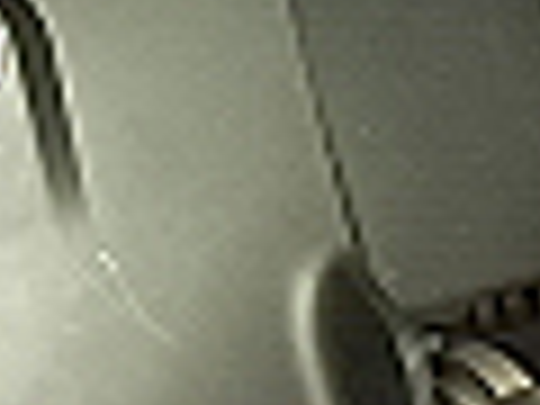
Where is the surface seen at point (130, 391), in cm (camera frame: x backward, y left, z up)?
(-36.8, 6.4, -8.7)

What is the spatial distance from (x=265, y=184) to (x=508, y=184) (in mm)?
158

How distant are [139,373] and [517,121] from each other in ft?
0.88

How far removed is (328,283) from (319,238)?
24 mm

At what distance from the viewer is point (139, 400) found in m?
0.37

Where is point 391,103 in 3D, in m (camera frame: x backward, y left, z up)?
(-0.470, -0.069, 0.057)

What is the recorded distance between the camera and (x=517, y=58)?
0.50 metres

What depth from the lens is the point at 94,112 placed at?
0.39 meters

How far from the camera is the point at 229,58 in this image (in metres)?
0.41

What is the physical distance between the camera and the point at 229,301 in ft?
1.27

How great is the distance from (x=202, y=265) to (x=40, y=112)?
0.347 feet

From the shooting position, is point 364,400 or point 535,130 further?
point 535,130

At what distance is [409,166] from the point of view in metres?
0.46

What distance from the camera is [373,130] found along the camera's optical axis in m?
0.46

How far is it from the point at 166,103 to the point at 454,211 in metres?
0.18

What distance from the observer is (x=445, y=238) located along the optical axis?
45.7 cm

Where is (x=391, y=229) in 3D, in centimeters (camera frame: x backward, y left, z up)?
(-45.0, -6.7, -1.5)

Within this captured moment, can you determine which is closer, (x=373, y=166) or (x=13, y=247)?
(x=13, y=247)

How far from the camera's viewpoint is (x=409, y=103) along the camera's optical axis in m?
0.47

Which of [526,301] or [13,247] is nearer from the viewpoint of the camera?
[13,247]

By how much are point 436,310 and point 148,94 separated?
7.67 inches
